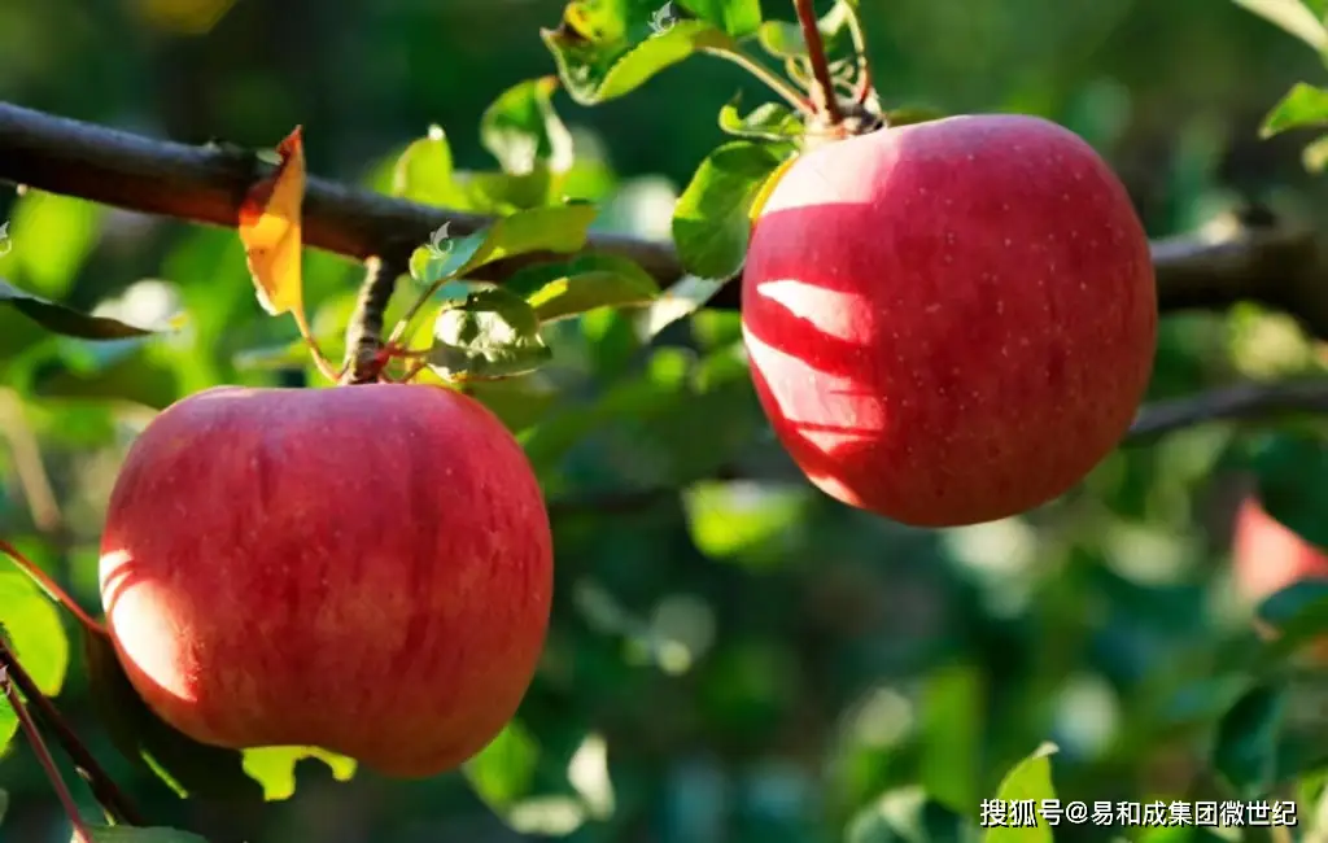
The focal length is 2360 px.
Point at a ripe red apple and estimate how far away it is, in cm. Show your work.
Pixel: (328, 571)
Edge pixels: (105, 544), (547, 603)
Apparent span = √((547 − 105)² + (603 − 544)²) = 446 px
Actual span ≈ 8.0 cm
Depth = focal length × actual span ÷ apparent span = 2360 × 8.0 ÷ 446 = 42.3 cm
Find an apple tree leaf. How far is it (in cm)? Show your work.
Pixel: (276, 231)
Edge pixels: (272, 315), (296, 126)
Apparent span = √((296 − 272)² + (315 − 126)²) = 191 px
Actual span ≈ 3.6 cm
Depth = focal length × actual span ÷ apparent span = 2360 × 3.6 ÷ 191 = 44.5 cm
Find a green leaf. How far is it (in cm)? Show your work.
Pixel: (620, 52)
Edge pixels: (554, 59), (733, 42)
Apparent span = √((733 − 554)² + (59 − 42)²) = 180 px
Actual span ≈ 3.6 cm
Depth = focal length × actual span ÷ apparent span = 2360 × 3.6 ÷ 180 = 47.2 cm
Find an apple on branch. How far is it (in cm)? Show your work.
Pixel: (949, 315)
Edge pixels: (767, 410), (1138, 219)
Apparent span = √((1138 − 767)² + (410 − 219)²) = 417 px
Actual span ≈ 7.8 cm
Depth = focal length × actual span ÷ apparent span = 2360 × 7.8 ÷ 417 = 44.1 cm
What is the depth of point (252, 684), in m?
0.420
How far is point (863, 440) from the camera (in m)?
0.443
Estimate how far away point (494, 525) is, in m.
0.434
